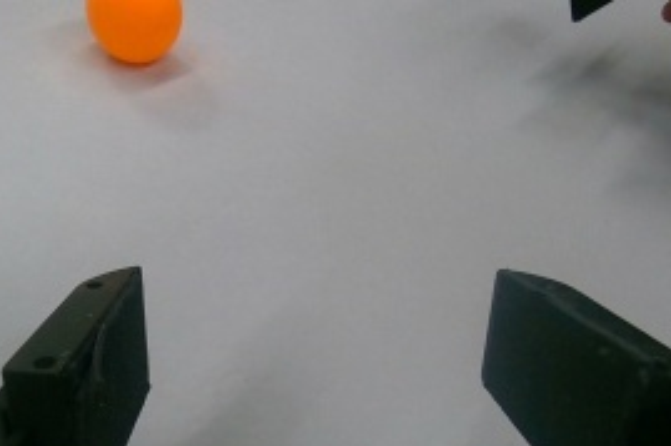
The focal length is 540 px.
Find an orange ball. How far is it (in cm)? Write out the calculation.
Pixel: (135, 26)
Opposite edges: (93, 32), (178, 32)
Span in the image = 178 − 93 = 85 px
Physical span ≈ 3.5 cm
Distance from the camera = focal length × physical span / span in the image = 540 × 3.5 / 85 = 22.2 cm
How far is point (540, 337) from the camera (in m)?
0.090
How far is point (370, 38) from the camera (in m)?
0.305
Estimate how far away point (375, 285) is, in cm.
19.4
